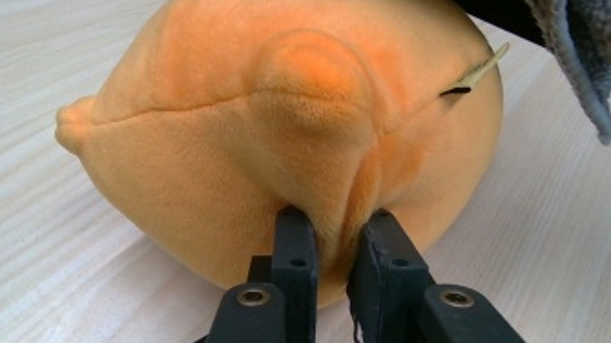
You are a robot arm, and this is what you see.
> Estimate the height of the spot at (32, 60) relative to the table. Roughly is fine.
0 in
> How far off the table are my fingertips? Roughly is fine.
2 in
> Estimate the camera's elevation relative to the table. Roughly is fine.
6 in
